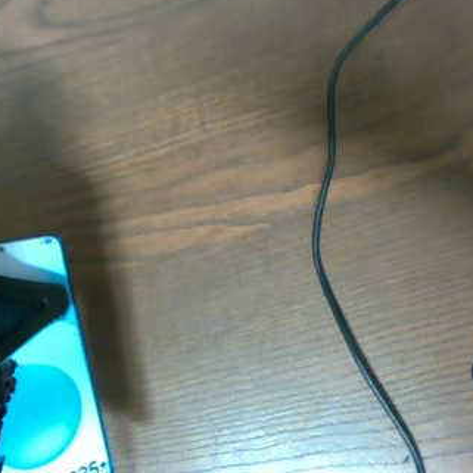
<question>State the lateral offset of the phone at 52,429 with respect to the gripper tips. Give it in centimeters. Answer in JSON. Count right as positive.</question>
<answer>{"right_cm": -9.9}</answer>
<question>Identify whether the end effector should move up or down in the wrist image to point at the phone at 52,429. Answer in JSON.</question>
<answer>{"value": "down"}</answer>
